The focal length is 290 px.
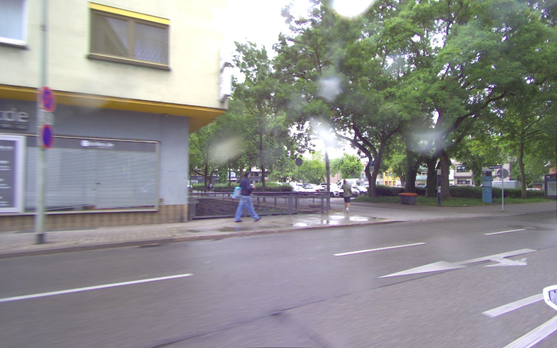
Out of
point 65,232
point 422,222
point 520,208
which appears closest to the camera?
point 65,232

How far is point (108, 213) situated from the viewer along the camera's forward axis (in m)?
9.20

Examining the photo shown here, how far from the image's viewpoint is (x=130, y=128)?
9.49m

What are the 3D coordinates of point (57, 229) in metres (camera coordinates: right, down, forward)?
(-6.55, 1.50, 8.36)

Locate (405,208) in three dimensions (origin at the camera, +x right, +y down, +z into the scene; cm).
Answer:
(774, 190, 1775)

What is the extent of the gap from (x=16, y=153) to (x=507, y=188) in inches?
1524

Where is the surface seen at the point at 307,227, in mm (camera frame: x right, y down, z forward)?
(899, 1649, 9513)

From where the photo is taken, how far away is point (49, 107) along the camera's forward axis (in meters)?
6.96

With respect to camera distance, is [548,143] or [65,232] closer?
[65,232]

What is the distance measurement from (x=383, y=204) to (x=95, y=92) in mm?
18864

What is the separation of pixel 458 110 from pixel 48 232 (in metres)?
17.1

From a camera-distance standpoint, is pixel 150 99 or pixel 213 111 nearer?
pixel 150 99

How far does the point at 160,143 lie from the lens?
9866mm

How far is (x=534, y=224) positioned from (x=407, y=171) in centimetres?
1950

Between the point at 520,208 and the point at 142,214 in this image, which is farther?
the point at 520,208

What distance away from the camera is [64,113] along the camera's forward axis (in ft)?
28.7

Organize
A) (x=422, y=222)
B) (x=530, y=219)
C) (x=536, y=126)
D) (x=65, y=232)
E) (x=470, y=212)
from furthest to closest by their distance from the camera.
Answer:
(x=536, y=126)
(x=470, y=212)
(x=530, y=219)
(x=422, y=222)
(x=65, y=232)

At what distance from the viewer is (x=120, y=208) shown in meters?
9.30

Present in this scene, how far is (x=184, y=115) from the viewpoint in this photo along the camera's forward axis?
10191 mm

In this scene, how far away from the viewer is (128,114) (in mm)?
9460

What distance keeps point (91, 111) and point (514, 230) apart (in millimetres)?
14169

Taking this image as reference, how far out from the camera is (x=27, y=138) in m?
8.38

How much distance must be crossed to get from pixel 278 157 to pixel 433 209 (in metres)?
39.0
